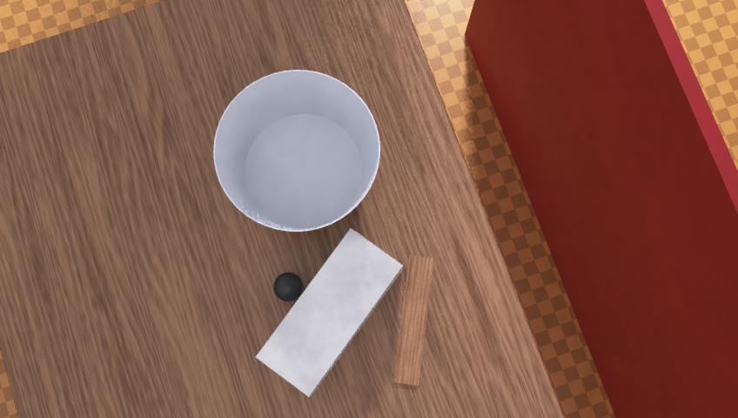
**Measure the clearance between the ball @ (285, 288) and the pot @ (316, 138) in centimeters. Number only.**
6

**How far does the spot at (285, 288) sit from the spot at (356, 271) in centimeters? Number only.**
10

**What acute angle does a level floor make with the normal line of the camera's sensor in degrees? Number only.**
79

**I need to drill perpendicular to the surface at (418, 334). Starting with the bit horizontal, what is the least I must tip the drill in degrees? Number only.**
90

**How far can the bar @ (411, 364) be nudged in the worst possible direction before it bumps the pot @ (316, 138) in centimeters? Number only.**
10

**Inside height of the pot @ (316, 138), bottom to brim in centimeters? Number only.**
12

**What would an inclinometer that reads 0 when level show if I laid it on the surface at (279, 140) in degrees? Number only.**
0

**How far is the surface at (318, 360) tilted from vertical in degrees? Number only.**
90

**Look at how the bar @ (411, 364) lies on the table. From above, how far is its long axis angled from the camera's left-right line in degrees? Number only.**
82

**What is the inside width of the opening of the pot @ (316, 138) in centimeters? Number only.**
21

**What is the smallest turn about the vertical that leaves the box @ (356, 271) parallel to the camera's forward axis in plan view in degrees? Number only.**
35

